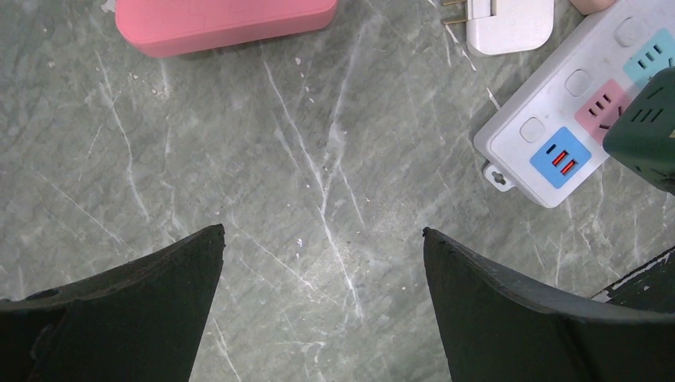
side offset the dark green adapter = right: 6.3 inches
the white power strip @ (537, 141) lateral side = right
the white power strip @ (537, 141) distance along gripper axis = 4.0 inches
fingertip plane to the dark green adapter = 2.0 inches
